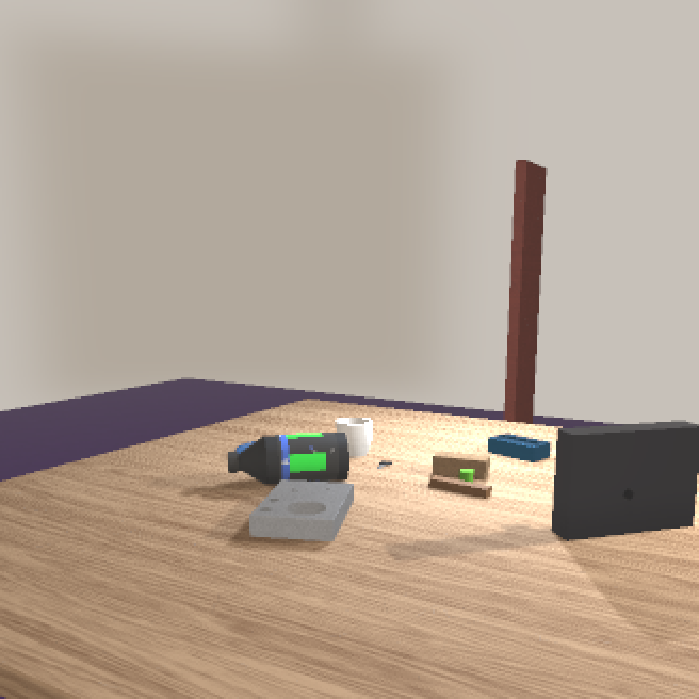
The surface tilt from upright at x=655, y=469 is 0 deg.
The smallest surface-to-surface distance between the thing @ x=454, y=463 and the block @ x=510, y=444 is 106 mm.
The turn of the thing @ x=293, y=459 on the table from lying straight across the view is 12 deg.
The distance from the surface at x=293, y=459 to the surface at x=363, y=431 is 196 mm.
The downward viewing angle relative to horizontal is 6 deg.
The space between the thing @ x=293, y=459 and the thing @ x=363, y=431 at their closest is 84 mm.
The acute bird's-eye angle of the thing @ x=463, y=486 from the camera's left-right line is 36 deg.
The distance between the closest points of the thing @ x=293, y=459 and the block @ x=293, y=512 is 34 mm.
